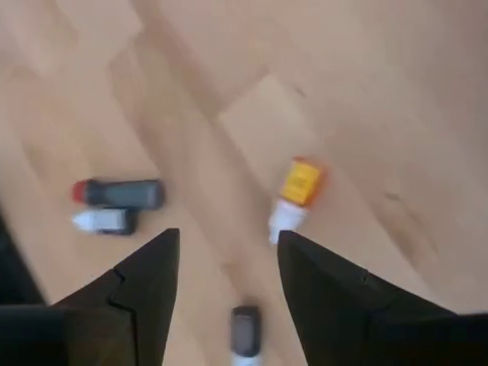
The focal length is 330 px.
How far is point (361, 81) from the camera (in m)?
0.170
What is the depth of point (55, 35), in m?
0.242
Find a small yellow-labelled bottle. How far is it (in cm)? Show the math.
Location: (302, 184)
Edges: (280, 197), (309, 209)
Size in pixels = sqrt((309 - 280)**2 + (209 - 197)**2) = 31 px
Physical size ~ 1.7 cm
Distance = focal length * physical size / size in pixels = 330 * 1.7 / 31 = 18.1 cm
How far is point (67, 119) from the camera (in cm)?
24.4
